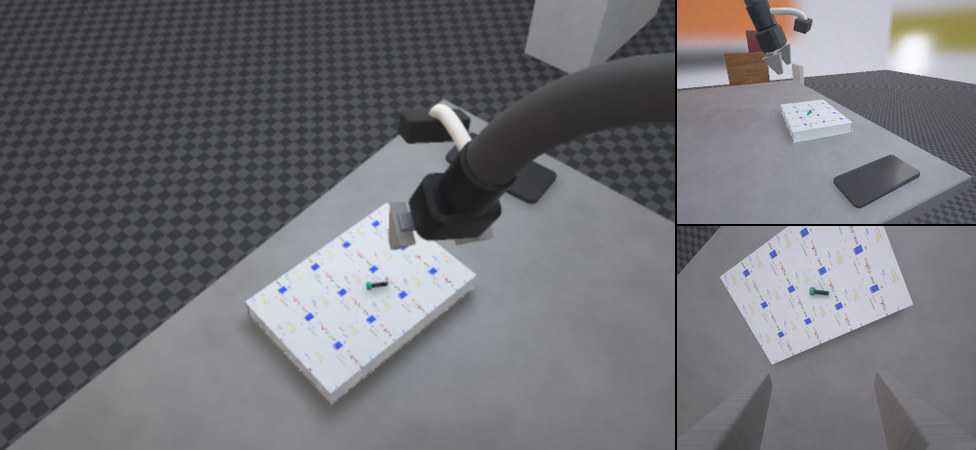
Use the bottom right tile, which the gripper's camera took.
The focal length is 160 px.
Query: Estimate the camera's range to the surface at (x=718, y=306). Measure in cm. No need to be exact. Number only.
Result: 29
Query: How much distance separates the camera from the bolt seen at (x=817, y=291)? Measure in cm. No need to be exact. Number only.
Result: 21
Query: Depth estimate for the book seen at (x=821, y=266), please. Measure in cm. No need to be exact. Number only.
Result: 21
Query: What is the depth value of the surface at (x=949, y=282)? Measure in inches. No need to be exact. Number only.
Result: 8
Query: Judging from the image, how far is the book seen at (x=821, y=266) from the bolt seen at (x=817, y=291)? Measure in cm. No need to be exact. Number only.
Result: 3
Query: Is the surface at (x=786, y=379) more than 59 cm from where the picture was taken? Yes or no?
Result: No
